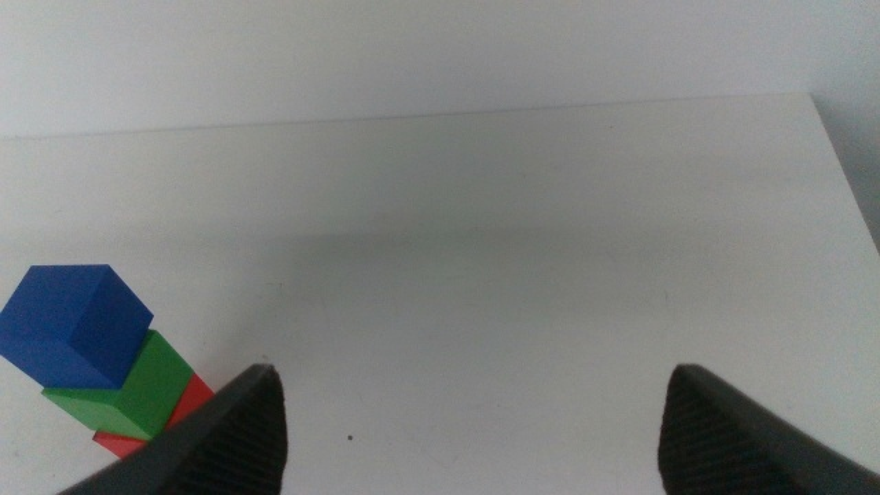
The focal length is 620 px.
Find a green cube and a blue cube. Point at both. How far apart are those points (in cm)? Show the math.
Green cube: pixel (127, 411), depth: about 35.5 cm
Blue cube: pixel (74, 316), depth: about 32.2 cm
Gap across the image: about 5.8 cm
Depth gap = 35.5 - 32.2 = 3.3 cm
Total distance = sqrt(gap across the image^2 + depth gap^2) = sqrt(5.8^2 + 3.3^2) = 6.7 cm
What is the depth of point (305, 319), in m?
0.497
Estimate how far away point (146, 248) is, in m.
0.565
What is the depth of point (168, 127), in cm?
69.8
